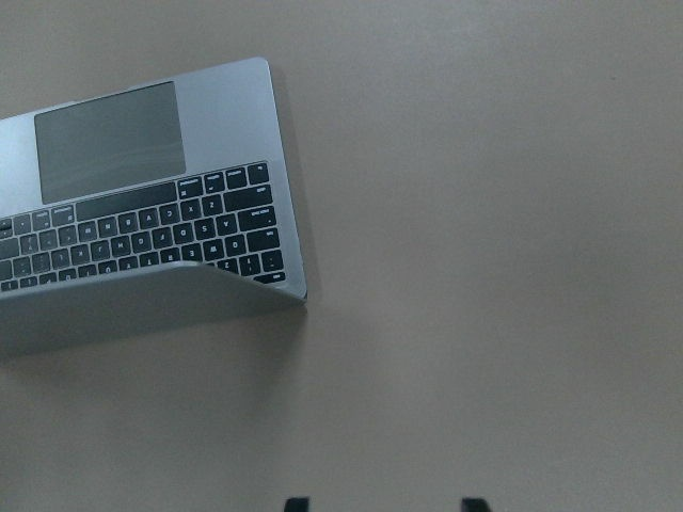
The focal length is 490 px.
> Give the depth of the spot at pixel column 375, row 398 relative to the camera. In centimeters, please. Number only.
38.9
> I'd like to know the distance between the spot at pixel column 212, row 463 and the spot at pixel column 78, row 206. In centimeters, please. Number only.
24.8
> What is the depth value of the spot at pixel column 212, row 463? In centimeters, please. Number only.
40.2
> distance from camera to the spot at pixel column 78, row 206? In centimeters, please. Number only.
43.0
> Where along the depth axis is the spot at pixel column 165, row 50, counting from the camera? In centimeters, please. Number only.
44.3
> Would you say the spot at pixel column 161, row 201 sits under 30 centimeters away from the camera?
no
